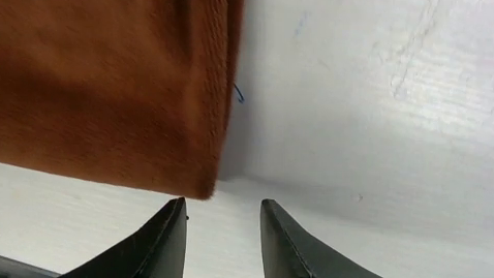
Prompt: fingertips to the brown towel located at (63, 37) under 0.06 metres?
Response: no

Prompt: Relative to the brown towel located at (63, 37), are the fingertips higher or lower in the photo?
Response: lower

